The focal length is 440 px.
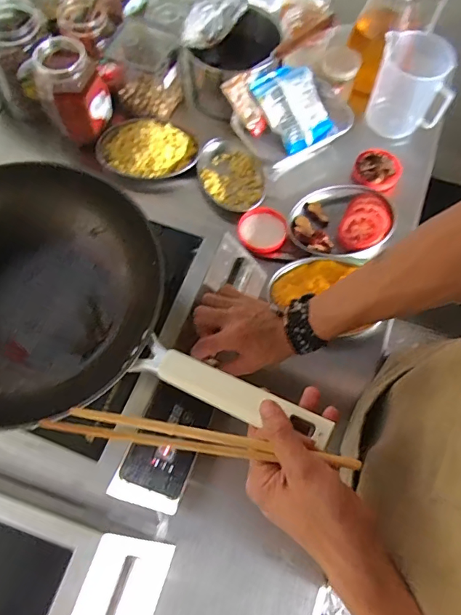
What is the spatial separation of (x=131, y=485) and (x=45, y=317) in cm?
22.6

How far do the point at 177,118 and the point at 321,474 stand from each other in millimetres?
808

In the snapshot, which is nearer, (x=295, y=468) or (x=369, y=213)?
(x=295, y=468)

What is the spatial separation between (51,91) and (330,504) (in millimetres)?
714

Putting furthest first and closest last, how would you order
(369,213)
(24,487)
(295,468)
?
(369,213) → (24,487) → (295,468)

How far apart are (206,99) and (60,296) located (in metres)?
0.51

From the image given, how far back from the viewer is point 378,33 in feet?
2.71

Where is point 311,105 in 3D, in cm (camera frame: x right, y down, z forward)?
(14.3, -35.6, 77.9)

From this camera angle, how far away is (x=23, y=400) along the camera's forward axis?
0.45 meters

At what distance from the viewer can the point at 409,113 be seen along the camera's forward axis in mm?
865

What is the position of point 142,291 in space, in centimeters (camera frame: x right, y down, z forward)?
(-10.2, -1.8, 51.1)

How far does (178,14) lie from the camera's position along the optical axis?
2.705 feet

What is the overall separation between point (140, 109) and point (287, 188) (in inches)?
12.75

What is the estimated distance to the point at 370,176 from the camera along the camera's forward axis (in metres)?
0.79

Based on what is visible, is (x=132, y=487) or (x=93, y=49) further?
(x=93, y=49)

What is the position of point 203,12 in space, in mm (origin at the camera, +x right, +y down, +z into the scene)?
(-48, -533, 801)

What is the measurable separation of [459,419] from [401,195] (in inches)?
28.78

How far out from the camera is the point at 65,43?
0.71 m

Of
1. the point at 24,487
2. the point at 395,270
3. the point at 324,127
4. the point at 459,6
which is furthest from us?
the point at 459,6

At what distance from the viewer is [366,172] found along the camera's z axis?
78.7cm

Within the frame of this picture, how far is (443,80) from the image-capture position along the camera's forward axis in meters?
0.72

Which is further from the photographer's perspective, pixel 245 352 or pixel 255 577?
pixel 255 577

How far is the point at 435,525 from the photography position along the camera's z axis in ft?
1.06
